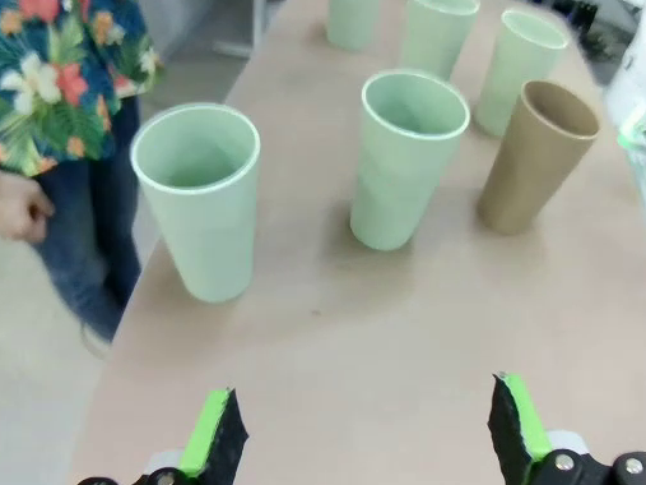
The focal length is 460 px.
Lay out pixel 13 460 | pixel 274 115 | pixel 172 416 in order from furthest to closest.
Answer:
pixel 13 460 > pixel 274 115 > pixel 172 416

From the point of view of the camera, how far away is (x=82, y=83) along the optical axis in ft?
1.591

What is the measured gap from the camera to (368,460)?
33.6 centimetres

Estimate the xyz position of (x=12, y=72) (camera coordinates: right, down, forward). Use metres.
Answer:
(-0.371, -0.207, 0.438)

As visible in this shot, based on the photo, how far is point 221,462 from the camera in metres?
0.107

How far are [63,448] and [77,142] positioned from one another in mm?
996

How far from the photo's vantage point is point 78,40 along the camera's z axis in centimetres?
45.1

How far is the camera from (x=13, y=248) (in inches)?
58.31

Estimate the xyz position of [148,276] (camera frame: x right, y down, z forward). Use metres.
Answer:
(-0.166, 0.032, 0.418)

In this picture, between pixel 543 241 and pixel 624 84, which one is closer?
pixel 543 241

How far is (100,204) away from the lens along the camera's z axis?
0.830m

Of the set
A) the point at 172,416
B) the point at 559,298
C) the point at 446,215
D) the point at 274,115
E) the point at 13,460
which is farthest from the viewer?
the point at 13,460

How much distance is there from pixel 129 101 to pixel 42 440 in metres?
1.020

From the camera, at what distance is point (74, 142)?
0.544m

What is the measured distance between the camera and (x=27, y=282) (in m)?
1.402

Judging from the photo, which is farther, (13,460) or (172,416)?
(13,460)

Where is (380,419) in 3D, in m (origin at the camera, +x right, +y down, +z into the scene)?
(0.047, 0.145, 0.358)

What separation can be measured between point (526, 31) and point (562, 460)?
58.8cm

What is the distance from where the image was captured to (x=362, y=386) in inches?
14.73

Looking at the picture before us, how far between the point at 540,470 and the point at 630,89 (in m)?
1.047

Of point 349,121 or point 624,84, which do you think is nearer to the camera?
point 349,121

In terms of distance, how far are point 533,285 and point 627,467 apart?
0.407 meters

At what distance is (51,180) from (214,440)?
63.4cm
